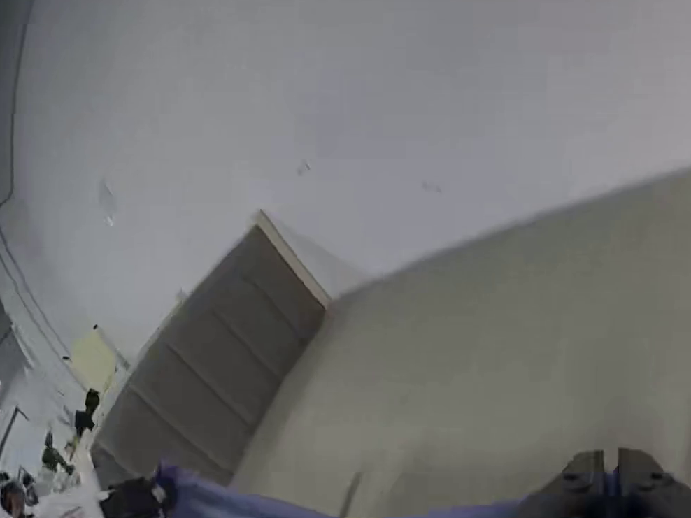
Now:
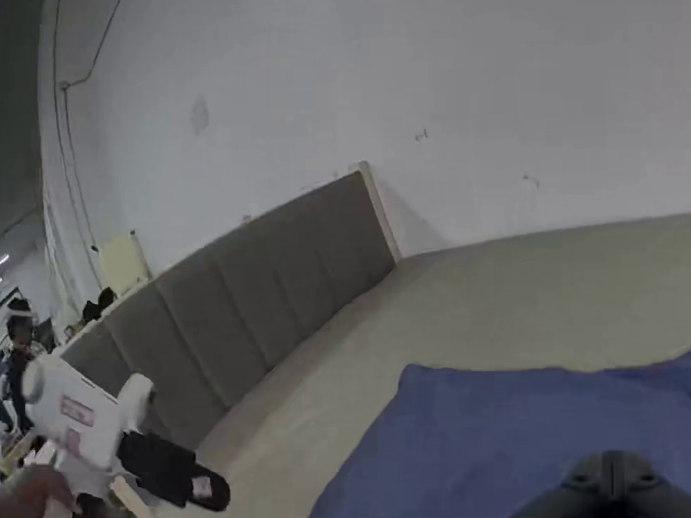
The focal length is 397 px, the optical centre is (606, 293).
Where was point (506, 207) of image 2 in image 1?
[415, 223]
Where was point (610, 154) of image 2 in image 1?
[513, 136]
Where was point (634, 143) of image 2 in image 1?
[538, 117]
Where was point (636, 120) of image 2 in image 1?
[533, 88]
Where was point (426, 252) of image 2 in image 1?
[351, 290]
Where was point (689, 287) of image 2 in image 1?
[623, 326]
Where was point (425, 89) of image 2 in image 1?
[292, 117]
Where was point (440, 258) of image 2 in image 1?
[364, 296]
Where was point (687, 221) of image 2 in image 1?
[622, 202]
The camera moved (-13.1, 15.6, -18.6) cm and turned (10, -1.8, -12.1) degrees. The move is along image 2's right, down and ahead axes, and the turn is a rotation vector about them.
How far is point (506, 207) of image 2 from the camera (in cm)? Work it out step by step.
Match in image 1: (415, 223)
Lens distortion: too large to triangulate
Estimated depth ≈ 120.0 cm
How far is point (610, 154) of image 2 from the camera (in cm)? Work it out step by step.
Match in image 1: (513, 136)
Lens distortion: too large to triangulate
Estimated depth ≈ 107.5 cm
